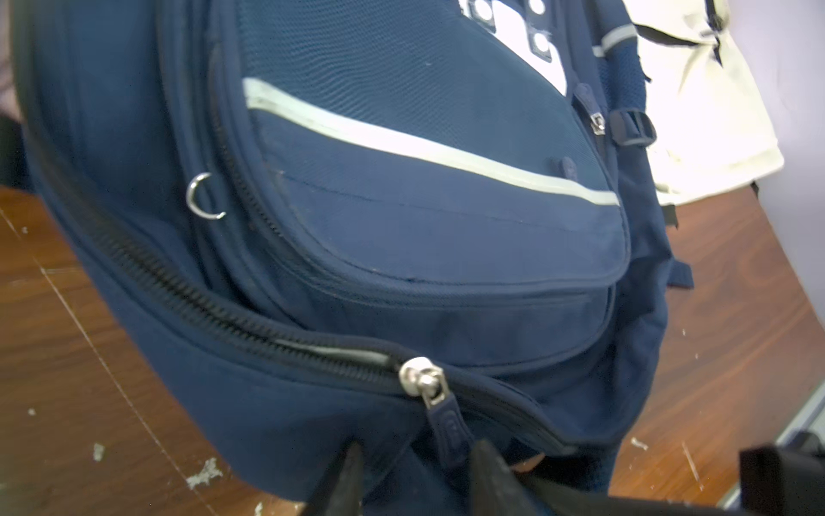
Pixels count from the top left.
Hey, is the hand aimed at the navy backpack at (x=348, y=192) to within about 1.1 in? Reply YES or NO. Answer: NO
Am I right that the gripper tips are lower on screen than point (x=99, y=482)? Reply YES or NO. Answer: NO
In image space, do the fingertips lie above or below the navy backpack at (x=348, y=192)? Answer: below
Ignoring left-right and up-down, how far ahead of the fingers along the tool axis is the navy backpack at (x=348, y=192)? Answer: 36 mm
